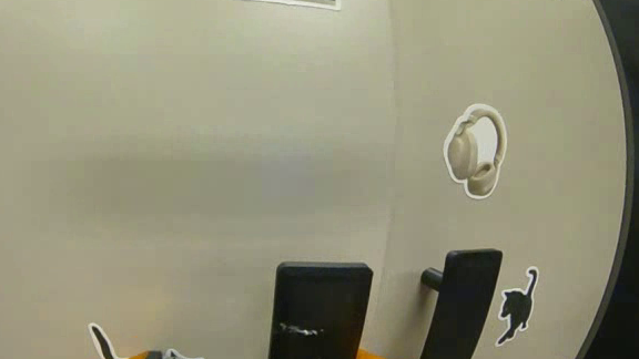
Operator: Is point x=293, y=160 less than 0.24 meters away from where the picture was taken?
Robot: yes
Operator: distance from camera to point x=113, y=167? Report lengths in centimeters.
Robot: 13.1 centimeters
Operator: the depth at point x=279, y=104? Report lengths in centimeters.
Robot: 15.1 centimeters
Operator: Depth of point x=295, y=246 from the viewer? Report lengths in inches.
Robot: 6.1 inches
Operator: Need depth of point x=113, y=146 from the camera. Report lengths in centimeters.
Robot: 13.1 centimeters
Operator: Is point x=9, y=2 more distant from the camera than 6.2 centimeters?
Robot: yes
